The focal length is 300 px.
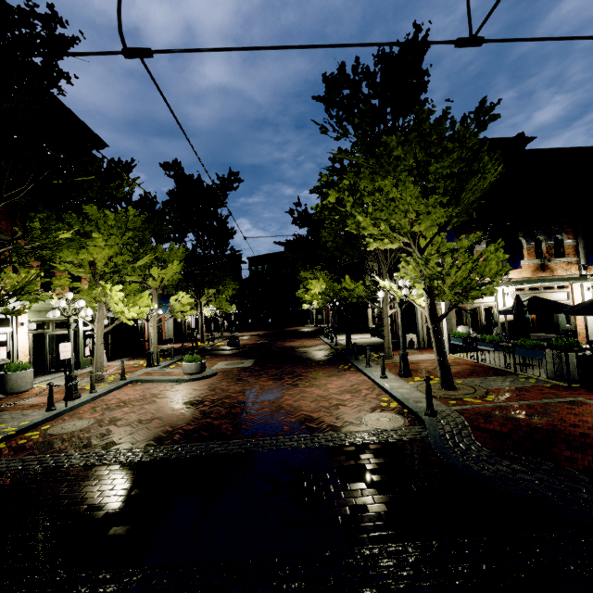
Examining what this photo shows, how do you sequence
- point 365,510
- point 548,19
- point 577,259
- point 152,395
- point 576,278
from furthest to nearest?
point 548,19
point 577,259
point 576,278
point 152,395
point 365,510

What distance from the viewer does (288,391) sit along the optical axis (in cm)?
1004

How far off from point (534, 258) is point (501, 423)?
1238 centimetres

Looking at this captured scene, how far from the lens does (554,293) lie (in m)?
14.9

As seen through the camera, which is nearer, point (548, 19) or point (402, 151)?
point (402, 151)

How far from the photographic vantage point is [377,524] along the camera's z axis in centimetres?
366

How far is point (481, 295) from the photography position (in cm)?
698

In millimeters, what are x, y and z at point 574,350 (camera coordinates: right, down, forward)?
(7711, 1501, 8211)

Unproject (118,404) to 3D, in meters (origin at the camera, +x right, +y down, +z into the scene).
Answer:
(-5.87, 3.55, 9.76)

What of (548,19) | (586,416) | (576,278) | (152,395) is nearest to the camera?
(586,416)

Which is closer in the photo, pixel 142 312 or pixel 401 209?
pixel 401 209

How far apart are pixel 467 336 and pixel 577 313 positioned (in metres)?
3.63

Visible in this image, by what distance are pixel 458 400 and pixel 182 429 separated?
702 cm

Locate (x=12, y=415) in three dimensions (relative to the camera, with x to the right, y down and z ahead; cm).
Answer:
(-840, 352, 877)

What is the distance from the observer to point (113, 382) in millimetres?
12664

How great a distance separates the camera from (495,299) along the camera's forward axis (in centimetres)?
1477

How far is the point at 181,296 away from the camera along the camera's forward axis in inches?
720

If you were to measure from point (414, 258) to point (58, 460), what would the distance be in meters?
8.75

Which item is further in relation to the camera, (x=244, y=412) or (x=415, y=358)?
(x=415, y=358)

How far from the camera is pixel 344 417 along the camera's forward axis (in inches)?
289

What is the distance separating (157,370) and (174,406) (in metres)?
6.71

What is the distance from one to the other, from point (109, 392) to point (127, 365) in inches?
265

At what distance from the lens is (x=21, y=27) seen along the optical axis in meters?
6.82
